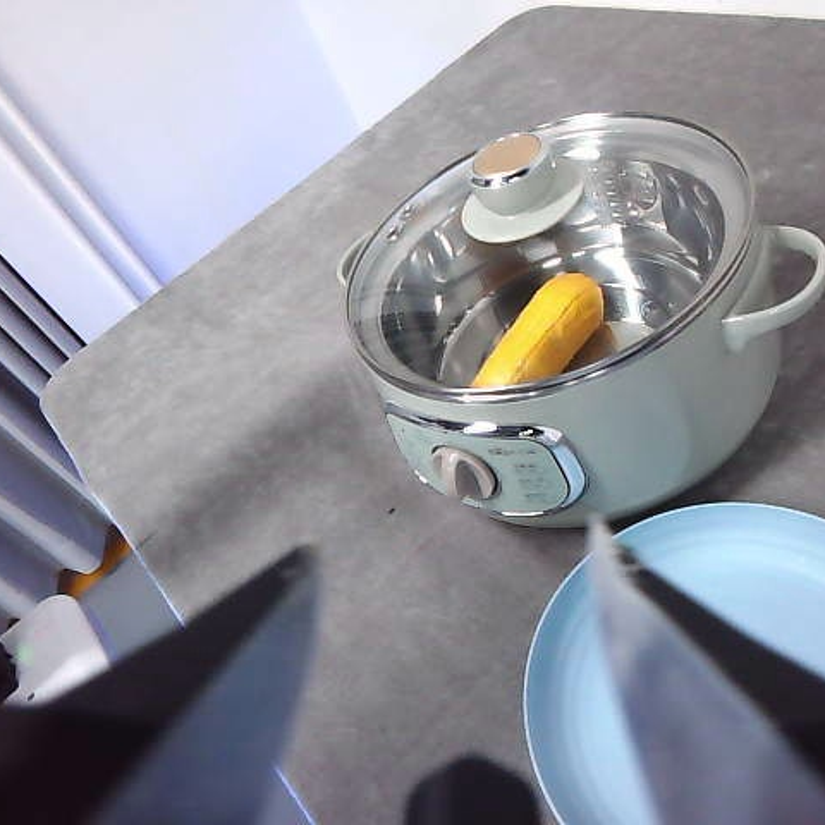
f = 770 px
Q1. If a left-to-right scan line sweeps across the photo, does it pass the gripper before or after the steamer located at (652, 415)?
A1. Before

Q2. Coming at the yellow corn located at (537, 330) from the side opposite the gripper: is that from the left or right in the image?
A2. Right

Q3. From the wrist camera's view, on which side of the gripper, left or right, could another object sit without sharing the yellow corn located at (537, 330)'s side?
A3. Left

